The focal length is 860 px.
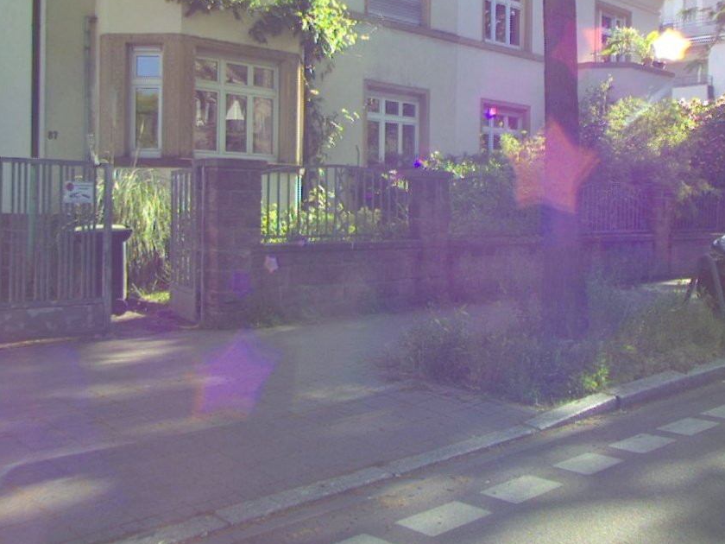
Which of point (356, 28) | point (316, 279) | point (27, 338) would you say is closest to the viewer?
point (27, 338)

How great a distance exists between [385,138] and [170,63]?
639 centimetres

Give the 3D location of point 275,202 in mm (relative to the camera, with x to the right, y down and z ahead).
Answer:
(-1493, -1147, 14539)

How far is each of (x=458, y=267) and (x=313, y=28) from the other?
509 centimetres

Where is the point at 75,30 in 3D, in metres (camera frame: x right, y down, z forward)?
(-4.50, -3.63, 13.05)

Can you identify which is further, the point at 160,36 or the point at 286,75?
the point at 286,75

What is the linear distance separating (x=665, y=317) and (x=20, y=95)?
10140 millimetres

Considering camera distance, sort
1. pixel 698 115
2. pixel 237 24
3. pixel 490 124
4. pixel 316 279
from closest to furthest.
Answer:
pixel 316 279 → pixel 237 24 → pixel 490 124 → pixel 698 115

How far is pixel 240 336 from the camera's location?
8.66m

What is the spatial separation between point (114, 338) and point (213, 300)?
134 cm

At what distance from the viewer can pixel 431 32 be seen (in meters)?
19.0

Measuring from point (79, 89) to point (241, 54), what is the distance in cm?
267

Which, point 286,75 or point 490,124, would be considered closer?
point 286,75

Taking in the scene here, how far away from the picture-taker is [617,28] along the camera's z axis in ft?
81.9

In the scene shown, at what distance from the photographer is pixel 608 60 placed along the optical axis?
22928 millimetres

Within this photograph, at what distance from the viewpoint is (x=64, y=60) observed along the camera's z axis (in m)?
12.9

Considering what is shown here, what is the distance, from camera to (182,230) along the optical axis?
9888 mm

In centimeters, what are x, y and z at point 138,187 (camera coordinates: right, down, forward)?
(-337, -122, 1269)

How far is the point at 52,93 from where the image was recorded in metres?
12.8

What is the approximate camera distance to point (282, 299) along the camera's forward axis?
9.82 metres

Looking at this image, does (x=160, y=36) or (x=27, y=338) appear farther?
(x=160, y=36)

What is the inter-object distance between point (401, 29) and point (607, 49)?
25.7 feet

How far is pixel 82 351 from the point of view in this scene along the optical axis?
24.9 feet
